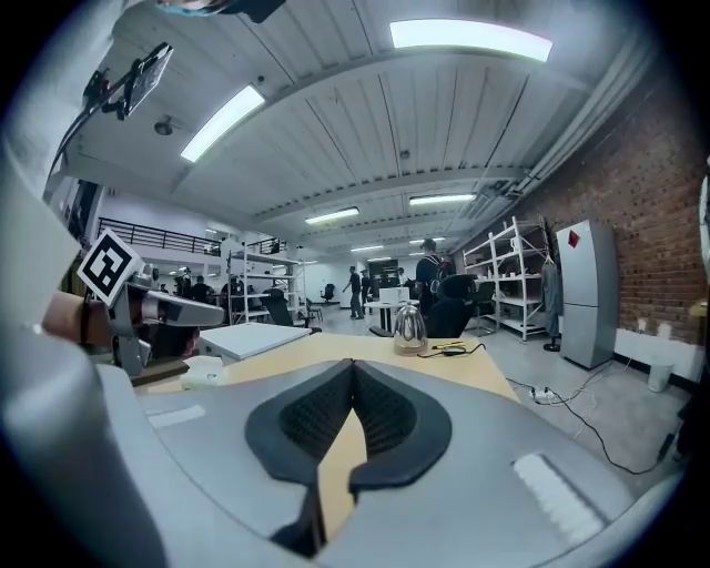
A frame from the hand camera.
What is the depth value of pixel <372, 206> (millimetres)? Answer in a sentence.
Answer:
Seen from the camera, pixel <372, 206> lies at a depth of 3666 millimetres.
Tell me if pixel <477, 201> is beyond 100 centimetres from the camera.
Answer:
yes
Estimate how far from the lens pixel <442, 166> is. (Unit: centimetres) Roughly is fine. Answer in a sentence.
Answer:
The z-distance from the camera to pixel <442, 166> is 221 centimetres.
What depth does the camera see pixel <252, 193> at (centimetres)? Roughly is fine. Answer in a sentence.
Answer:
The z-distance from the camera to pixel <252, 193> is 264 centimetres.
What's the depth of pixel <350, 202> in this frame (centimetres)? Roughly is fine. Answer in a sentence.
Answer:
From the lens, pixel <350, 202> is about 337 centimetres away.
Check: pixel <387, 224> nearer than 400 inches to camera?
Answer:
yes
